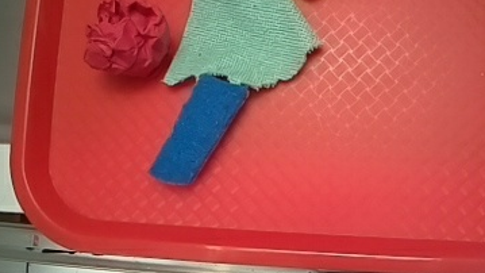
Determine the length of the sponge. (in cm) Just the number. 7.0
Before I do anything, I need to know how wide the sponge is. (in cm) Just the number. 2.9
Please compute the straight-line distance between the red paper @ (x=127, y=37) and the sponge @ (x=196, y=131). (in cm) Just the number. 6.7
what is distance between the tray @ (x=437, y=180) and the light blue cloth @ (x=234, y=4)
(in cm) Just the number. 16.9
